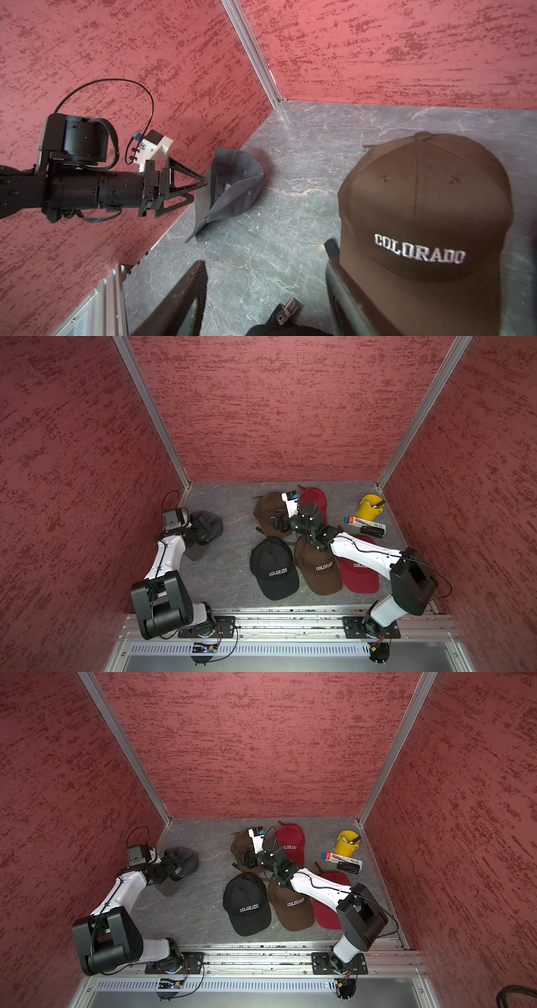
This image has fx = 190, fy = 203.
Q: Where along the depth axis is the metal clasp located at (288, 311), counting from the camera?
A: 28.0 cm
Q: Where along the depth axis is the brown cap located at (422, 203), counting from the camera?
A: 18.6 cm
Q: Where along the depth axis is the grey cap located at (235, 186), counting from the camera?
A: 39.1 cm
